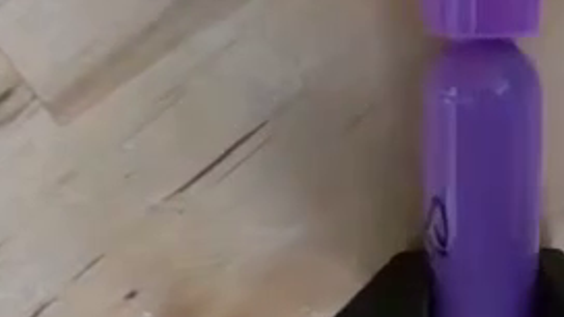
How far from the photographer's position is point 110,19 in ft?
0.31

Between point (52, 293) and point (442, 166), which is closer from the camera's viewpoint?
point (442, 166)

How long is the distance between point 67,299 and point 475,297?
60mm

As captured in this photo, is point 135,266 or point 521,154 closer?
point 521,154

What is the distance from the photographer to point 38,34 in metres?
0.10

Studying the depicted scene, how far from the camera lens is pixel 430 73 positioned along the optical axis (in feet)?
0.28

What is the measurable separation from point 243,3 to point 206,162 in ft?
0.07

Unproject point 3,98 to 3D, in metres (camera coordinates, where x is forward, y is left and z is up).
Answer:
(0.100, 0.037, 0.008)

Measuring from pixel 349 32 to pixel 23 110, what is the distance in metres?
0.05

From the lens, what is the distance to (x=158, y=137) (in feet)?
0.32

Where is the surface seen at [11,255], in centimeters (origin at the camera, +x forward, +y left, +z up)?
(10.7, 3.8, -1.4)

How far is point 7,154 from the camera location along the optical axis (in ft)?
0.34

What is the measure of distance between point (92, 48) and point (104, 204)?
22 mm

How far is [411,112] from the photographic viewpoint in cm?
9.1

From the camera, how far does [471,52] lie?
0.08m

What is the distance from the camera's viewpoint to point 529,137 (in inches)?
3.25

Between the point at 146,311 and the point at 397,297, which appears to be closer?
the point at 397,297

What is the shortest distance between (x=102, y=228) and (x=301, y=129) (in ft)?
0.11

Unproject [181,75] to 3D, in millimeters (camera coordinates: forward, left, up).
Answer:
(95, 13, 11)

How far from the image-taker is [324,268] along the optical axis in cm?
10.0
